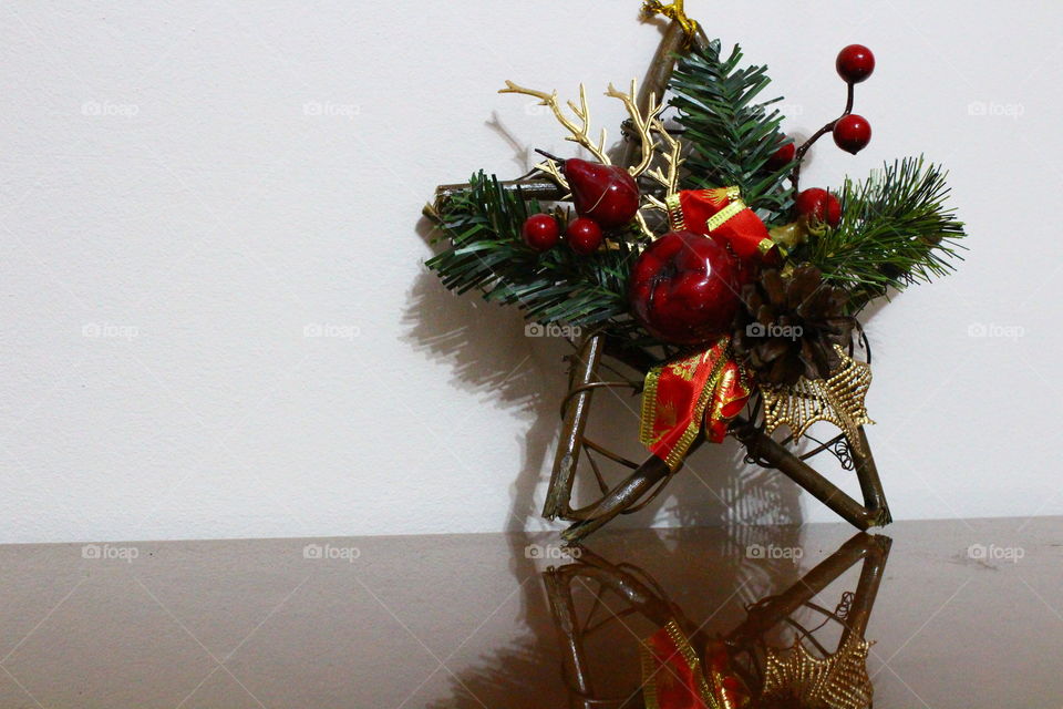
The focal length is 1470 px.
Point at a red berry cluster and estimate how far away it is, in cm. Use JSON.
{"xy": [842, 133], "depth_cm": 56.7}
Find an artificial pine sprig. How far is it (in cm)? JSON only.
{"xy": [525, 267], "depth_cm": 55.7}
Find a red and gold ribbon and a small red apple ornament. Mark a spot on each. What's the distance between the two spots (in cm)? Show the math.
Red and gold ribbon: at (713, 367), depth ≈ 53.2 cm
Small red apple ornament: at (685, 288), depth ≈ 51.6 cm
Difference in the image plane ≈ 3.0 cm
Depth difference = 53.2 − 51.6 = 1.6 cm
Straight-line distance = √(difference in the image plane² + depth difference²) = √(3.0² + 1.6²) = 3.4 cm
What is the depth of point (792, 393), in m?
0.538
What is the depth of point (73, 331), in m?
0.554
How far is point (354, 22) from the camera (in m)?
0.577
